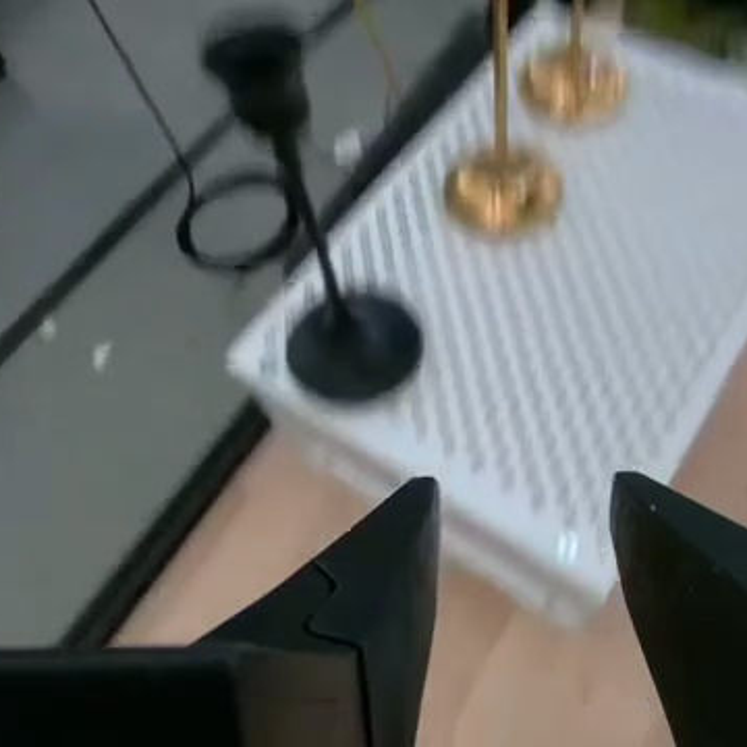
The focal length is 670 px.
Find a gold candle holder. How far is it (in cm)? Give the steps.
Pixel: (571, 79)
Opposite edges: (550, 49), (622, 102)
Size in pixels = √((622 − 550)² + (102 − 49)²) = 89 px
Real size ≈ 5.6 cm
Distance = focal length × real size / size in pixels = 670 × 5.6 / 89 = 42.2 cm
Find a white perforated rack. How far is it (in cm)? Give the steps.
Pixel: (590, 318)
Opposite edges: (374, 186), (725, 378)
Size in pixels = √((725 − 374)² + (378 − 186)²) = 400 px
Real size ≈ 22.0 cm
Distance = focal length × real size / size in pixels = 670 × 22.0 / 400 = 36.9 cm
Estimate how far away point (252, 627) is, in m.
0.061
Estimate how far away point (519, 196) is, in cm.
36.8
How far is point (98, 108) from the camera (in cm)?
190.9
